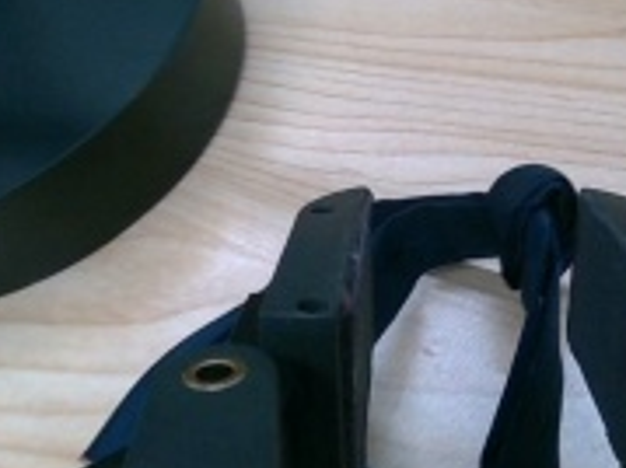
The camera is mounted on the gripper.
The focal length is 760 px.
> Nearer to camera: point <557, 71>, or point <316, 319>?
point <316, 319>
> From the camera's point of view, is point <96, 298> or point <264, 78> farther away?
point <264, 78>
> depth from camera for point <351, 5>
Answer in mm. Number only.
222
